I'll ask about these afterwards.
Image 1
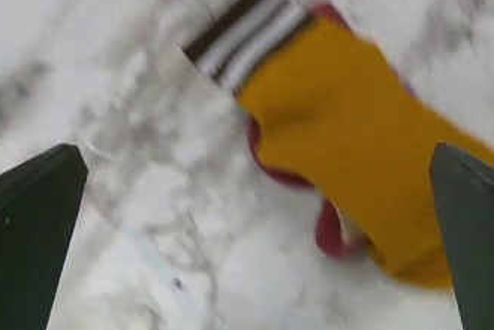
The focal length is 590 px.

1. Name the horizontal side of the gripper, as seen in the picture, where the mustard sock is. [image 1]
right
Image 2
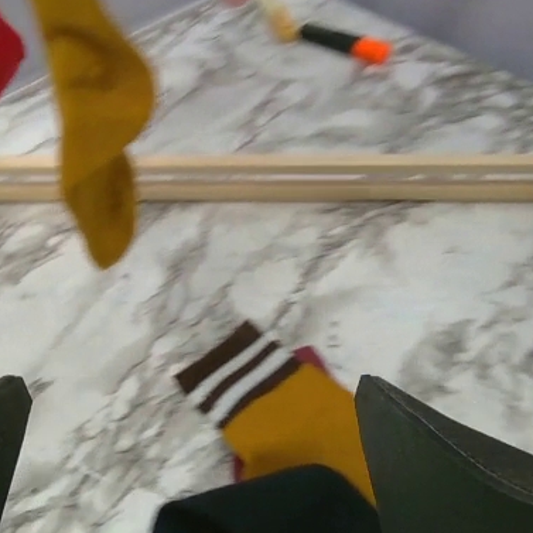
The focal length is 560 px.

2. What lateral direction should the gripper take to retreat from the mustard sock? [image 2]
right
